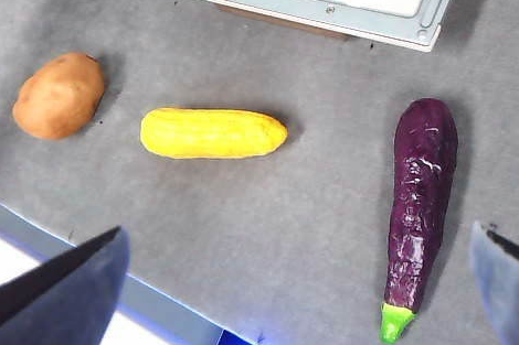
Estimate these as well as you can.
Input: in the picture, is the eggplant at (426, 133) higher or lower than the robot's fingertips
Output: Higher.
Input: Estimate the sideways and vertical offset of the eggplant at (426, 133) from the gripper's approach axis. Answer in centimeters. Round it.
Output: 8 cm to the right / 4 cm down.
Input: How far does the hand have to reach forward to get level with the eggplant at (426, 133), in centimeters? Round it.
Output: Approx. 20 cm.
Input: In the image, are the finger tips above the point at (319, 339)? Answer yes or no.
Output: Yes.
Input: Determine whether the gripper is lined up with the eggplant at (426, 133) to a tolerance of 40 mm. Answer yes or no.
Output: No.
